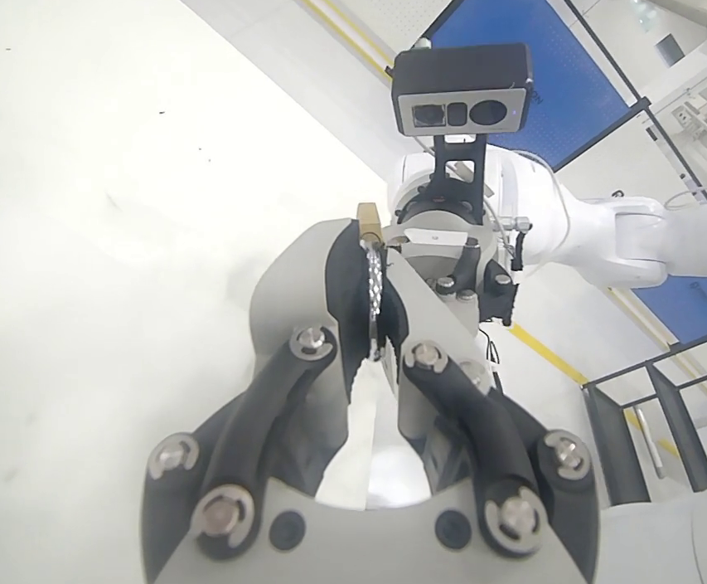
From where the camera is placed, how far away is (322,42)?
2528mm

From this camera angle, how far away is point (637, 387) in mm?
2999

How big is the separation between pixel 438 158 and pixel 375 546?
23.7cm

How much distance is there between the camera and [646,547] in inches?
15.85

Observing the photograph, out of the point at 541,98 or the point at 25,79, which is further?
the point at 541,98

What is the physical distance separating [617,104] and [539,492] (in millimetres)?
3513

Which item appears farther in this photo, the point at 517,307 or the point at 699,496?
the point at 517,307

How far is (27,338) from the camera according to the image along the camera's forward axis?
25.0cm

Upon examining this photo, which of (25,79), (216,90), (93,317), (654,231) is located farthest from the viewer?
(216,90)

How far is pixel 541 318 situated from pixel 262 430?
2731 mm

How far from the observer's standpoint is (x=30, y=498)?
0.219 meters

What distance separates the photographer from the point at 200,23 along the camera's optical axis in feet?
1.698

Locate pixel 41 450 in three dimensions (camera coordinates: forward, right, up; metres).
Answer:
(0.231, -0.175, -0.089)

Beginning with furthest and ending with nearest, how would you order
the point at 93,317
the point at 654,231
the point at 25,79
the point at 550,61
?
the point at 550,61 → the point at 654,231 → the point at 25,79 → the point at 93,317

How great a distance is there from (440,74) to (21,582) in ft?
1.062

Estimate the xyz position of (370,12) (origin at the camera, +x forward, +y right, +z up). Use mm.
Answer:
(2592, 108, 1958)

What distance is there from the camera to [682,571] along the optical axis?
359mm

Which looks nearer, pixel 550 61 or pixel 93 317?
pixel 93 317

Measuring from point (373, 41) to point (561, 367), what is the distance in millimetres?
2583

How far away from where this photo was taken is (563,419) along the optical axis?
2050 millimetres

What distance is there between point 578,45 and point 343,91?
1664mm

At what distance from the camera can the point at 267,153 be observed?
48.9 centimetres

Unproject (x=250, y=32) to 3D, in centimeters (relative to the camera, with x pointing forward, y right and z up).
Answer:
(197.7, -54.4, 135.2)
